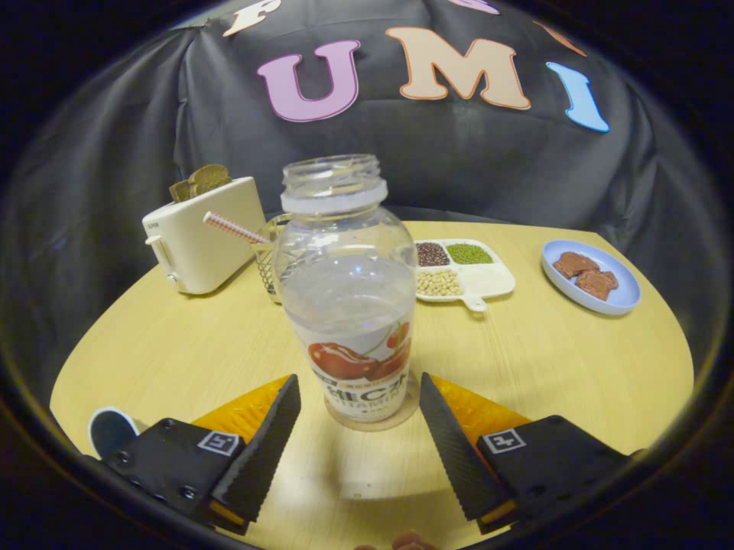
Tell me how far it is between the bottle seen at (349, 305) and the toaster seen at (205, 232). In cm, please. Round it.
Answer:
approx. 35 cm
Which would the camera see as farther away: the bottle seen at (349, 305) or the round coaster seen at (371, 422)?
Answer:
the round coaster
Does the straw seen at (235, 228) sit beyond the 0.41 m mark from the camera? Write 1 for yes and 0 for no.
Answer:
0
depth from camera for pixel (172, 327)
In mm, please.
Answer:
approx. 283 mm
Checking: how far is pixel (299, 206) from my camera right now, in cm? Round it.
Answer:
approx. 8 cm
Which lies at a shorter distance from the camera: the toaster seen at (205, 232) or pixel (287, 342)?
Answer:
pixel (287, 342)
